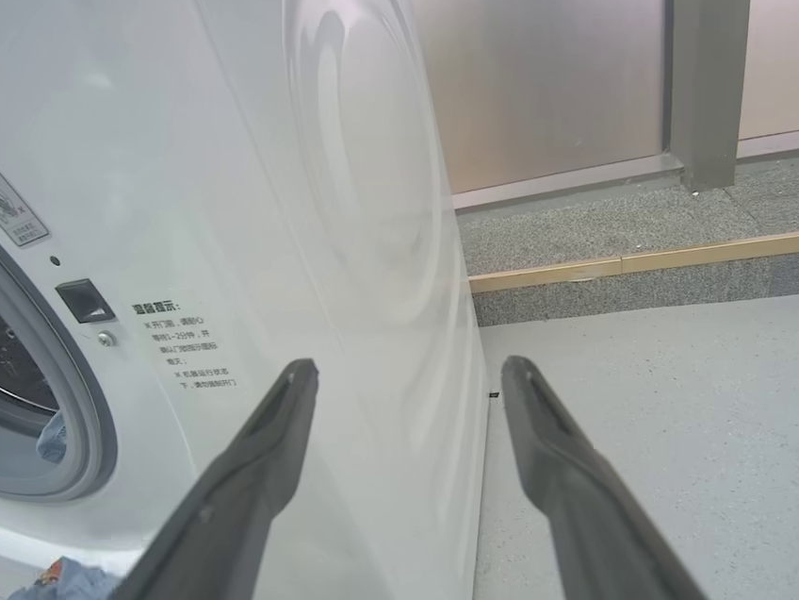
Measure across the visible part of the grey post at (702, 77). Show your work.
Physical size: about 12.7 cm
Edges: (672, 77), (742, 78)
Apparent size = sqrt((742 - 672)^2 + (78 - 77)^2) = 70 px
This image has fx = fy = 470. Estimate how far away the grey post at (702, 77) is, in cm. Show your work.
Depth = focal length * physical size / apparent size = 470 * 12.7 / 70 = 85.3 cm
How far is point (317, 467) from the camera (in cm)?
23.5
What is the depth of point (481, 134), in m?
1.08
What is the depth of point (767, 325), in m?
0.75
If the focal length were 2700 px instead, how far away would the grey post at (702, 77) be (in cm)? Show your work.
Depth = focal length * physical size / apparent size = 2700 * 12.7 / 70 = 489.9 cm
